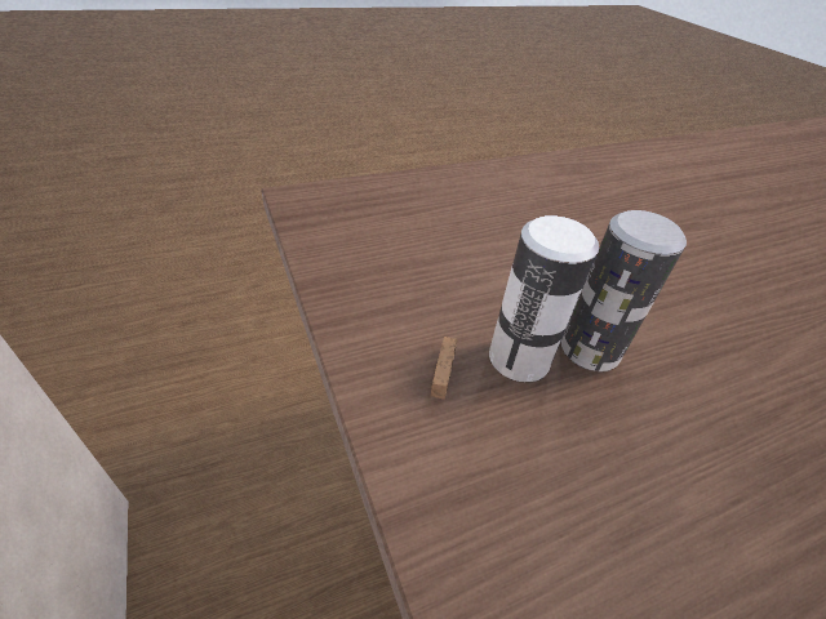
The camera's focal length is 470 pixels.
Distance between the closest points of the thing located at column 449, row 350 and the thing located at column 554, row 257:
2.9 cm
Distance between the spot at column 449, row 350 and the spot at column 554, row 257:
12.6 cm
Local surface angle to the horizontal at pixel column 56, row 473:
90°
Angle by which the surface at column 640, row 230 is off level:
0°
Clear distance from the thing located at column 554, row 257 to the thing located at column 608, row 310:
1.6 cm
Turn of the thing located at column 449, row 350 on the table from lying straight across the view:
77°
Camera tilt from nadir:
47°
